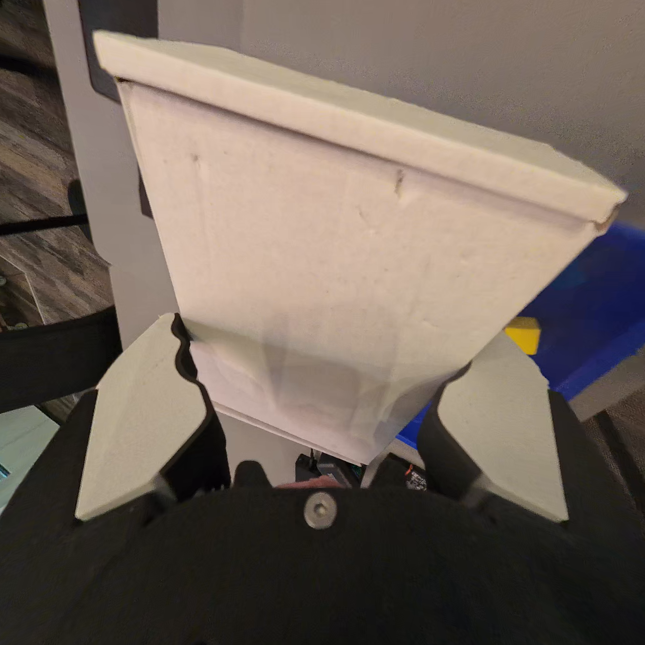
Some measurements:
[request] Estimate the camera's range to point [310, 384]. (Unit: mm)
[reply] 113mm
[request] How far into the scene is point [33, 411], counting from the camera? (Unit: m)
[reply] 3.948m
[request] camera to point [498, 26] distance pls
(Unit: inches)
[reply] 7.2in
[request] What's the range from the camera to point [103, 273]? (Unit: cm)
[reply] 181.8cm
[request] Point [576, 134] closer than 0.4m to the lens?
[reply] yes
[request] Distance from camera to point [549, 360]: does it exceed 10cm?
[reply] yes
